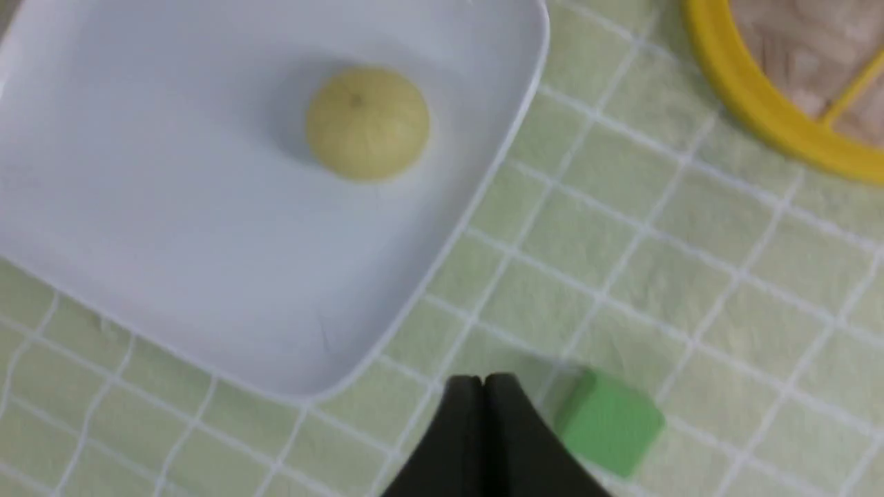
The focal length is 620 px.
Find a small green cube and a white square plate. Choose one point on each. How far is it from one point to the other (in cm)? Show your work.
Small green cube: pixel (609, 423), depth ≈ 27.0 cm
White square plate: pixel (259, 261), depth ≈ 31.2 cm
Gap in the image plane ≈ 17.8 cm
Depth gap = 31.2 − 27.0 = 4.2 cm
Straight-line distance = √(gap in the image plane² + depth gap²) = √(17.8² + 4.2²) = 18.3 cm
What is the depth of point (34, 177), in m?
0.319
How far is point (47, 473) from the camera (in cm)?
33.5
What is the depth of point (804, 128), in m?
0.272
